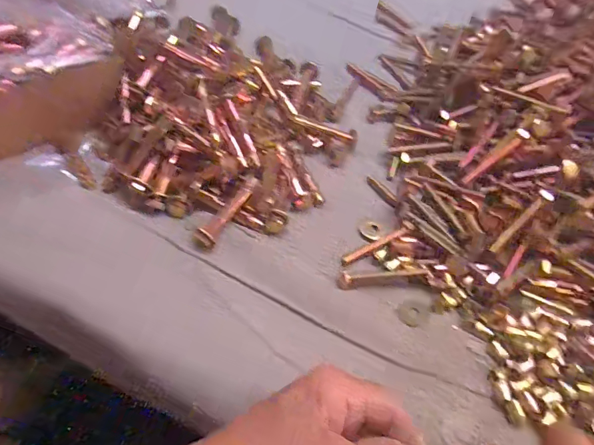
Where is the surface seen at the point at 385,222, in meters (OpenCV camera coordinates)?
(0.071, 0.000, 0.351)

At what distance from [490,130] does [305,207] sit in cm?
17.3

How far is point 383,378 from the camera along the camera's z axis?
0.281 m

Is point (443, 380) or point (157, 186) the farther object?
point (157, 186)

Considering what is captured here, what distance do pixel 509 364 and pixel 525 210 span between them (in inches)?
4.48

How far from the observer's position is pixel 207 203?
341mm

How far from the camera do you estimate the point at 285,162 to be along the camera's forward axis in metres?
0.366

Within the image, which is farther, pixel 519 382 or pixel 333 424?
pixel 519 382

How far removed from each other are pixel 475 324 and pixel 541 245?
7.7 cm

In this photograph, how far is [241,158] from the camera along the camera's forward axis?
1.166ft

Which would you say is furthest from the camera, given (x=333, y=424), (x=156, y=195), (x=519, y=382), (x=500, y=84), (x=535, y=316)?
(x=500, y=84)

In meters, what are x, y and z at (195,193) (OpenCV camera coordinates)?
(-0.079, -0.022, 0.339)

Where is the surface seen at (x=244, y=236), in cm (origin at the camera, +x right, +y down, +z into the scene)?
(-4.0, 1.0, 33.0)

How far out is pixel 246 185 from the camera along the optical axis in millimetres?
335

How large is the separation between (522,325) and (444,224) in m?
0.087

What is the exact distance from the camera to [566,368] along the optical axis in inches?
10.61

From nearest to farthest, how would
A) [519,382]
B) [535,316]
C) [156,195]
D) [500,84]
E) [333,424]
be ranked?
[333,424]
[519,382]
[535,316]
[156,195]
[500,84]

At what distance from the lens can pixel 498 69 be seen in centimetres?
37.7

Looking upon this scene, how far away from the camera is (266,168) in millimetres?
356

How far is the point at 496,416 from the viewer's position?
256 millimetres

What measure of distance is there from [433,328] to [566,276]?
9.8 centimetres

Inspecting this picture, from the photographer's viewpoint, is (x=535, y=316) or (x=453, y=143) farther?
(x=453, y=143)

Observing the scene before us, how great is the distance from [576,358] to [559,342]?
13 mm
